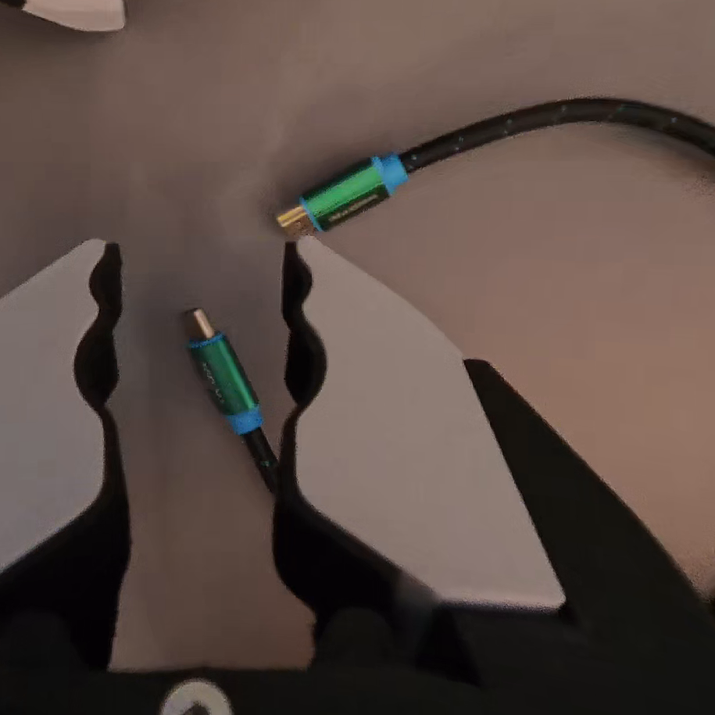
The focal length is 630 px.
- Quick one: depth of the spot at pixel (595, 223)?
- Approximately 21.3 cm.
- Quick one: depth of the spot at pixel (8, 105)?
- Approximately 21.4 cm.
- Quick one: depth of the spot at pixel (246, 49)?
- Approximately 21.1 cm.
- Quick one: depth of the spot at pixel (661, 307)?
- Approximately 21.4 cm.
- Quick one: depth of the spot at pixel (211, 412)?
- Approximately 22.0 cm.
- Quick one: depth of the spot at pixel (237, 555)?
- Approximately 22.2 cm.
